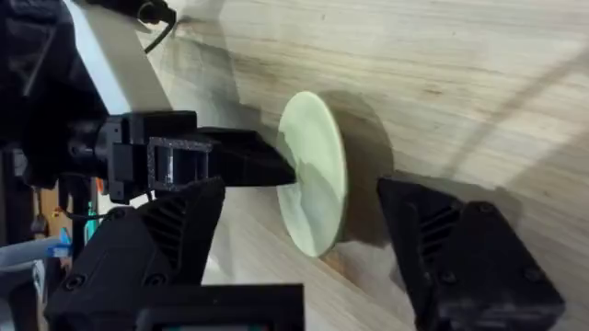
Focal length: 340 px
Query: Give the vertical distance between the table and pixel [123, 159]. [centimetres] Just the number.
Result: 11.4
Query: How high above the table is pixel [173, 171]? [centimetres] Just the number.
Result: 9.2
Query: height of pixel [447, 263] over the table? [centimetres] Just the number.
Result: 7.9
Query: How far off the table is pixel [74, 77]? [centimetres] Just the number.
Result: 12.0
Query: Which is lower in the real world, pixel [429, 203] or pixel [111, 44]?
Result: pixel [429, 203]
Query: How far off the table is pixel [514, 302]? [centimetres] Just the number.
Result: 7.8
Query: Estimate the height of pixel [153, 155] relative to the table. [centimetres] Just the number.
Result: 9.9
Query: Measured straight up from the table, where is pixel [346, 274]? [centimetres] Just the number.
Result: 0.0
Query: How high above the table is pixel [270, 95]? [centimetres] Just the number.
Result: 0.0
